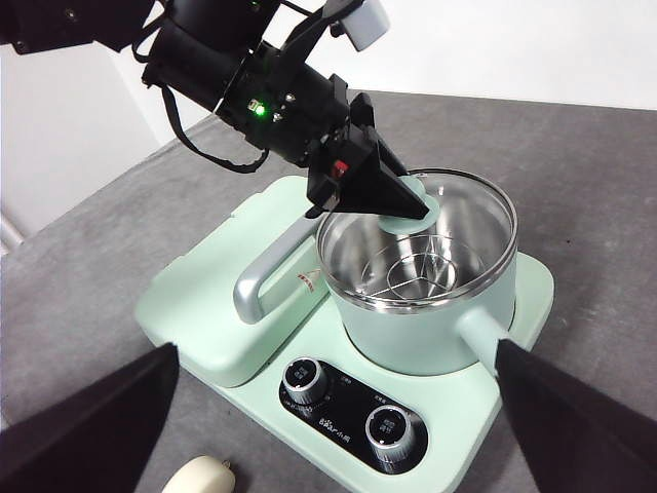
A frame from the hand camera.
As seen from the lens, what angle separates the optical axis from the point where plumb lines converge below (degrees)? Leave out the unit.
50
